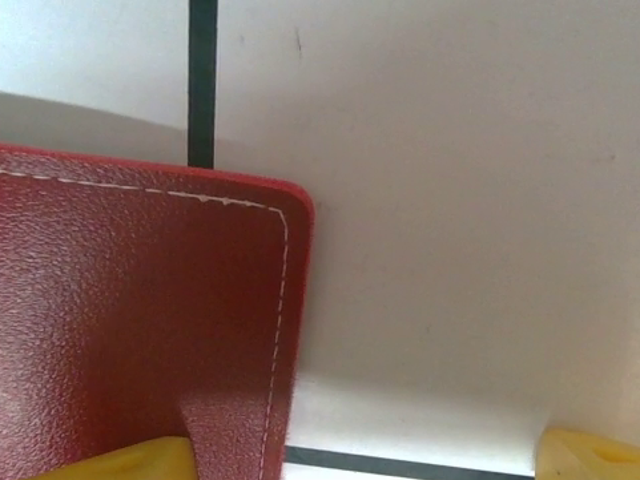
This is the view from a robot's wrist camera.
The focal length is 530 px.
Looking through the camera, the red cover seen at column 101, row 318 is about 8.7 cm away.
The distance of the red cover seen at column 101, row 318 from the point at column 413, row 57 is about 6.3 cm.
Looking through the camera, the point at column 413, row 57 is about 7.2 cm away.
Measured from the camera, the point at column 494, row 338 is 8.4 cm away.
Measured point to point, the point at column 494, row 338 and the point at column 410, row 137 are 3.6 cm apart.
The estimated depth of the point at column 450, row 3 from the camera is 7.0 cm.
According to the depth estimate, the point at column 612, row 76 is 7.0 cm from the camera.
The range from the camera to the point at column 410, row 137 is 7.6 cm.
